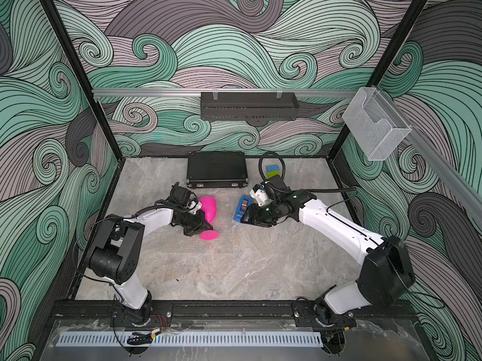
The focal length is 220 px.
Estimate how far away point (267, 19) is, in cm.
78.5
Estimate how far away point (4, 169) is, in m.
0.599
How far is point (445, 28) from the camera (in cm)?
67.2
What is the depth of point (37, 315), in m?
0.702
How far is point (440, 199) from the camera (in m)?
0.676
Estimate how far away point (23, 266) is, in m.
0.659
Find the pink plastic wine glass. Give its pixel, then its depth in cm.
(209, 204), 93.4 cm
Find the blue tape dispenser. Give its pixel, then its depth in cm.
(245, 201), 99.6 cm
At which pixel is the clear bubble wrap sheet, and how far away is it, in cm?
(175, 247), 89.6 cm
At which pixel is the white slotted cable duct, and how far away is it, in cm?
(164, 339), 71.1 cm
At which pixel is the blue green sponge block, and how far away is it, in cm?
(272, 171), 115.2 cm
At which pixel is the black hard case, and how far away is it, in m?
(226, 164), 1.169 m
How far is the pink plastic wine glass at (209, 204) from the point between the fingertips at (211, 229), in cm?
10.7
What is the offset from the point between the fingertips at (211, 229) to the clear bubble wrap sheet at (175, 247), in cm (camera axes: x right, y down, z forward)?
-14.7, 7.3, 0.5
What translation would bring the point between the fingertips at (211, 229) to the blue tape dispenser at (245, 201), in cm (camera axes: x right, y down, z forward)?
15.0, -10.2, 10.5
